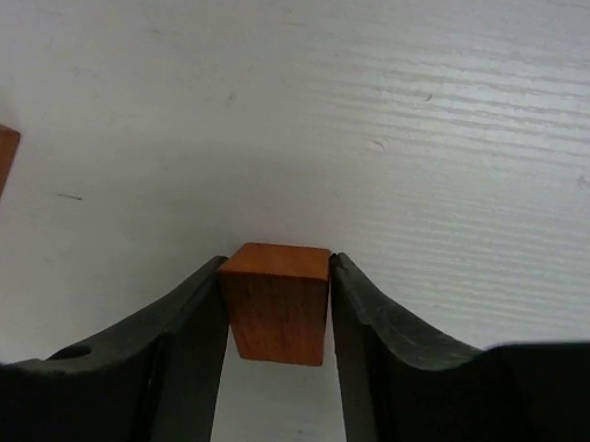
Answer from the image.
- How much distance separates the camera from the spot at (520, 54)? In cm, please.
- Depth: 14.5 centimetres.
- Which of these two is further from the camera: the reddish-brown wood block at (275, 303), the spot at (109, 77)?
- That would be the spot at (109, 77).
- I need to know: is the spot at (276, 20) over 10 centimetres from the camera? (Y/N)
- Y
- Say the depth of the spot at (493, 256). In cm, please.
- 15.4 centimetres or so.
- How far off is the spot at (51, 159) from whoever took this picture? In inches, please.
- I'd estimate 6.3 inches.
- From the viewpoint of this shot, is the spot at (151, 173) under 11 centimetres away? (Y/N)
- N
